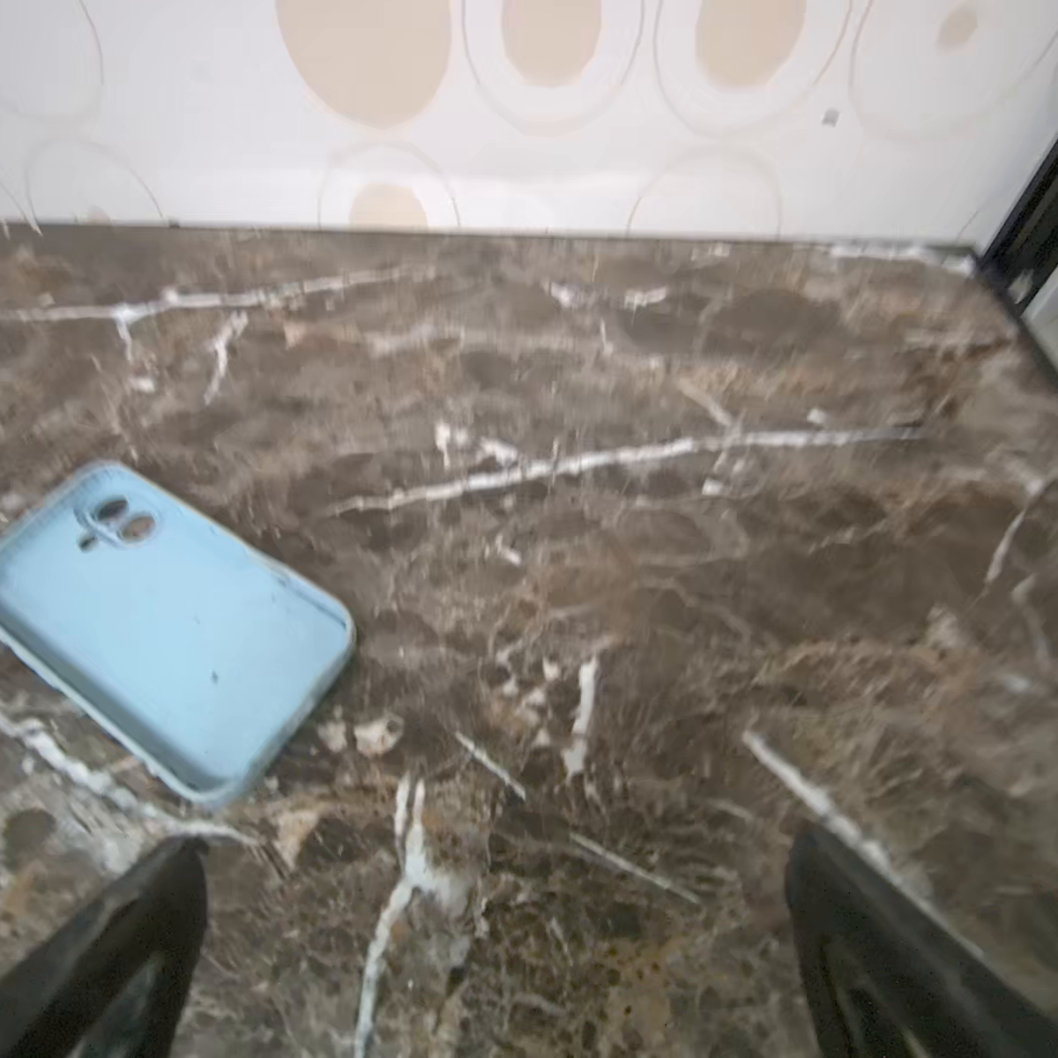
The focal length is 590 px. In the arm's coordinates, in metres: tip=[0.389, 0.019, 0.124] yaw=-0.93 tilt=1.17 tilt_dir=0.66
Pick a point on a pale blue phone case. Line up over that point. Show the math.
Pale blue phone case: at (199, 648)
Going straight down, the gripper lands at: (503, 948)
Error right in the picture: about -0.110 m
Error up in the picture: about 0.087 m
Picture right, in the arm's axes = (cos(yaw), sin(yaw)) = (cos(-0.93), sin(-0.93)) = (0.598, -0.802)
Picture up, in the arm's axes = (-sin(yaw), cos(yaw)) = (0.802, 0.598)
Move = error right * picture right + error up * picture up = -0.110 * (0.598, -0.802) + 0.087 * (0.802, 0.598) = (0.004, 0.140) m
New position = tip + move = (0.389, 0.019) + (0.004, 0.140) = (0.393, 0.159) m
Length of the move = sqrt(0.004^2 + 0.140^2) = 0.140 m
Lined up before moving (within 0.02 m)? 0.140 >= 0.02, so no
